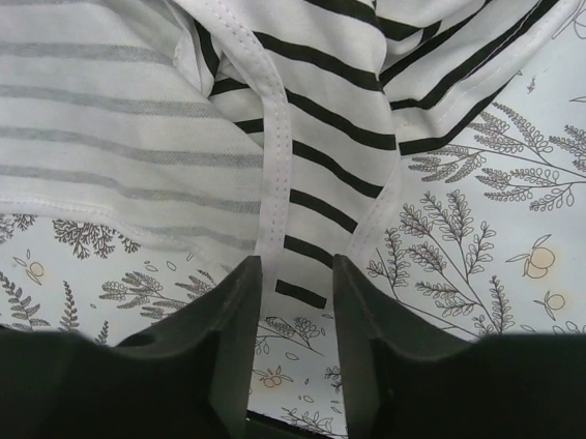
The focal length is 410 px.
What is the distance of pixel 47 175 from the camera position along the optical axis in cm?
18.9

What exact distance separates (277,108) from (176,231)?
0.230ft

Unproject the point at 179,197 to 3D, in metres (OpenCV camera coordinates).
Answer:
(-0.045, -0.009, 0.164)

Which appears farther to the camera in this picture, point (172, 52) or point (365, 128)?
point (172, 52)

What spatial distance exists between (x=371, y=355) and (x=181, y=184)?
4.27 inches

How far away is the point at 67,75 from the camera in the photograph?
0.157 meters

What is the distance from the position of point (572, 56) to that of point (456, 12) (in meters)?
0.054

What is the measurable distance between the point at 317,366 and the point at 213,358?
0.124 m

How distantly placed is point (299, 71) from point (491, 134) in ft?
0.261

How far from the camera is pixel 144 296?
0.197 meters

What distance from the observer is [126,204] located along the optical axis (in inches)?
6.92

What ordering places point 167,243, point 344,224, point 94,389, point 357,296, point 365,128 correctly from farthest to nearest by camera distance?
point 167,243
point 344,224
point 365,128
point 357,296
point 94,389

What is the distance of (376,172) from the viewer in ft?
0.447

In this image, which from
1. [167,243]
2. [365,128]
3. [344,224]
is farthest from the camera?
[167,243]

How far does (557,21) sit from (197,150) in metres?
0.138

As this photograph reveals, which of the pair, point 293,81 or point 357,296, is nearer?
point 357,296

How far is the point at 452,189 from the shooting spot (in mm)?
163

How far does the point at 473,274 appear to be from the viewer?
169mm

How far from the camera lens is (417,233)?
0.555 ft

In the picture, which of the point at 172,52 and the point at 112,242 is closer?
the point at 172,52

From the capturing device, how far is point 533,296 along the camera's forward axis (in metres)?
0.168

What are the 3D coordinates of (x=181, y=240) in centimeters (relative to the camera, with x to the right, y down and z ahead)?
(-5.0, 0.9, 18.2)

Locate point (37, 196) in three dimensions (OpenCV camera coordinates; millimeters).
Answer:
(-120, -11, 192)
